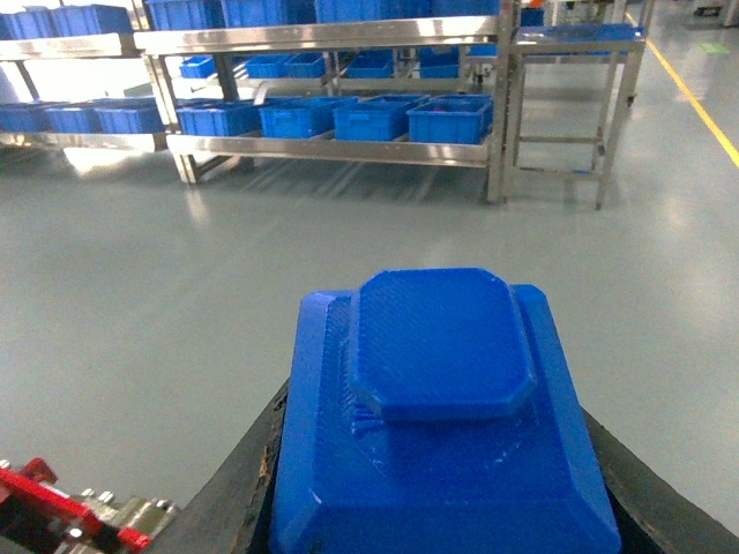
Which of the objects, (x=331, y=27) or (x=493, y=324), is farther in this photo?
(x=331, y=27)

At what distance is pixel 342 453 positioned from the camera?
6.4 cm

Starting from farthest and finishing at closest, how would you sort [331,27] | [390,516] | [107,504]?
[331,27] > [107,504] > [390,516]

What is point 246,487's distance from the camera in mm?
66

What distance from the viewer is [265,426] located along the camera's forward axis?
0.248 ft

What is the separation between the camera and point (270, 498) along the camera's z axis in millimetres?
65

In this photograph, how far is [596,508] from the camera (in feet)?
0.20

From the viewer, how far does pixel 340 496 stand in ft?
0.20

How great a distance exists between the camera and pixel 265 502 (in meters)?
0.06

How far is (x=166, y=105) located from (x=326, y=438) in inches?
123.89

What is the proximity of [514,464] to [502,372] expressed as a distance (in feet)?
0.04

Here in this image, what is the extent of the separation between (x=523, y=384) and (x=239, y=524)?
4.2 cm

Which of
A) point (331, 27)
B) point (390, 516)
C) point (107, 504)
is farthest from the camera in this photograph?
point (331, 27)

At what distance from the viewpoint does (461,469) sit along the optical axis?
0.205 ft

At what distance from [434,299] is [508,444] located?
24 mm

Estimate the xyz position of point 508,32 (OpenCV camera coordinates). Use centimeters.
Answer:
(56.1, -111.2, 201.4)

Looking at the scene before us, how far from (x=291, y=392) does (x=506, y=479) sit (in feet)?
0.11

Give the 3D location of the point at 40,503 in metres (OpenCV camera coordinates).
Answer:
(-0.281, 0.180, 0.387)

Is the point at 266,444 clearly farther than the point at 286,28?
No

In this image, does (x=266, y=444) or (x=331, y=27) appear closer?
(x=266, y=444)

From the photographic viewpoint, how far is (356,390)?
0.06m

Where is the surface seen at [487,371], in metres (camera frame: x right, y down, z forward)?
(0.015, 0.011, 0.064)
